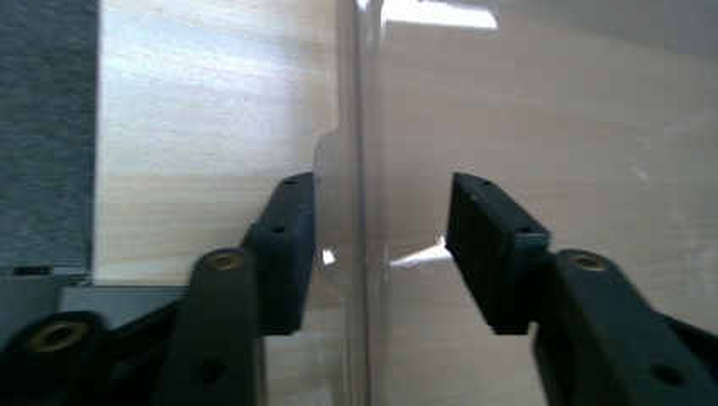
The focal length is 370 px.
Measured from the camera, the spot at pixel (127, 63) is 101 millimeters away.
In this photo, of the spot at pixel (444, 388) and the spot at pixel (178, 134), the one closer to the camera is the spot at pixel (178, 134).
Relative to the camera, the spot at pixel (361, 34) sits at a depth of 131 millimeters.
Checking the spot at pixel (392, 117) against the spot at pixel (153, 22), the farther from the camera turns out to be the spot at pixel (392, 117).
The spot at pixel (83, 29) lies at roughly 659 millimeters from the camera.
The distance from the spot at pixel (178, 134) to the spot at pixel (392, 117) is 70 millimeters.
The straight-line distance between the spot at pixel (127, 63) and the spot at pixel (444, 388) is 141 millimeters.
